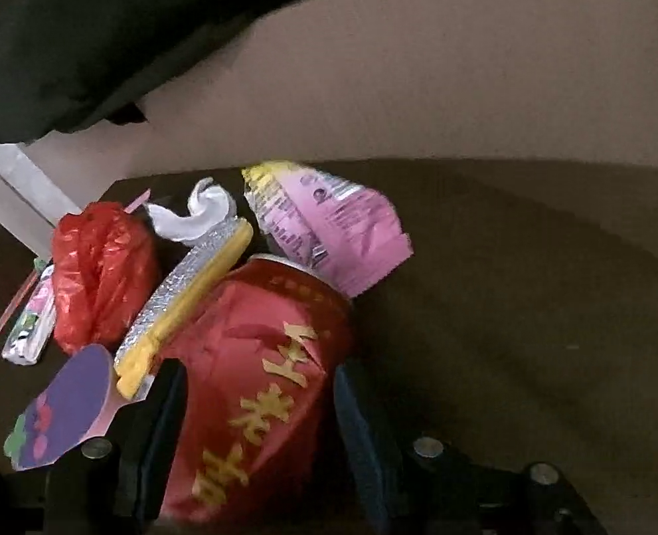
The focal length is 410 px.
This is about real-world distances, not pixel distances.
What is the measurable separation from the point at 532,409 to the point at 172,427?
0.121 m

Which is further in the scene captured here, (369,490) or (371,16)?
(371,16)

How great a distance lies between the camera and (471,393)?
0.145 m

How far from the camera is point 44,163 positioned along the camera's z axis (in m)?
0.612

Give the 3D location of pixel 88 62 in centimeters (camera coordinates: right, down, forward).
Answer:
(-18.4, -16.6, 25.3)

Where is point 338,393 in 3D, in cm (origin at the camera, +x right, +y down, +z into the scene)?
(0.3, 3.6, 11.3)

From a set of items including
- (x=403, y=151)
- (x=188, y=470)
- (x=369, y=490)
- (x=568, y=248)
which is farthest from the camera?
(x=403, y=151)

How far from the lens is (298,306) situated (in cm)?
14.5

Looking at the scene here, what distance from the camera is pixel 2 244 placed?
1.670 meters

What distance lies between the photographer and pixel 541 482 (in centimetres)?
7.0

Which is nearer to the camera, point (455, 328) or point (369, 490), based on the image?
point (369, 490)

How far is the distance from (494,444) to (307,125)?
8.78 inches

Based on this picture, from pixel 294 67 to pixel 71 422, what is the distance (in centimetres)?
24.4

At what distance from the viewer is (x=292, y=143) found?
0.954 ft

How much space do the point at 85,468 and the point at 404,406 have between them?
0.394ft

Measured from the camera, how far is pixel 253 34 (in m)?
0.216

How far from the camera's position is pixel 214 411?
0.432 ft

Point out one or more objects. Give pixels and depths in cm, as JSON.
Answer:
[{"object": "bag", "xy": [101, 272], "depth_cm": 22.1}, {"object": "red can", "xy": [260, 385], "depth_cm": 13.5}, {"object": "pink wrapper", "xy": [333, 224], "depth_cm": 18.6}, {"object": "white tissue wad", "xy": [200, 213], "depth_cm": 25.4}]
